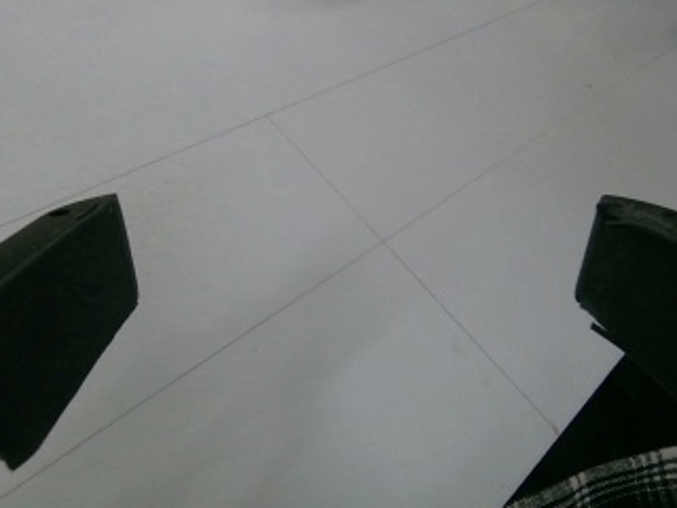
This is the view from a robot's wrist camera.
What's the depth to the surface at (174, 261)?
18.8 centimetres
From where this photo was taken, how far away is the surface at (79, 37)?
24.1 centimetres
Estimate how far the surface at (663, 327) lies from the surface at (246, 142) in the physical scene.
19.7 centimetres
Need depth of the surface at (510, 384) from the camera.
19.5 centimetres
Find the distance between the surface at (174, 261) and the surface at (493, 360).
14.1 centimetres
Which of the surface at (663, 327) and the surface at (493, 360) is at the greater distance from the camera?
the surface at (493, 360)
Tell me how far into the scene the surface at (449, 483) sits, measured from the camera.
16.8 centimetres
